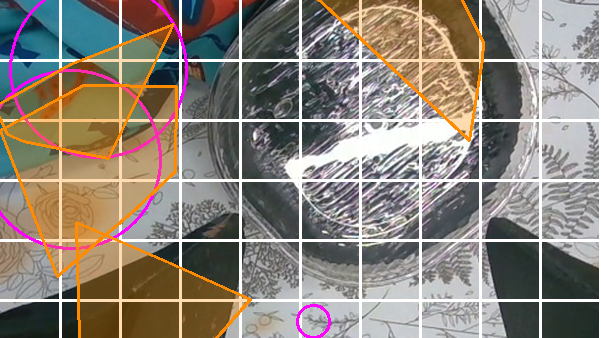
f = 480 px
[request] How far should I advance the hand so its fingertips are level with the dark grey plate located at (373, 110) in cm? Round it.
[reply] I'd say 9 centimetres.
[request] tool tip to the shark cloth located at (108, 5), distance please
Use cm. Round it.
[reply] It's 11 centimetres.
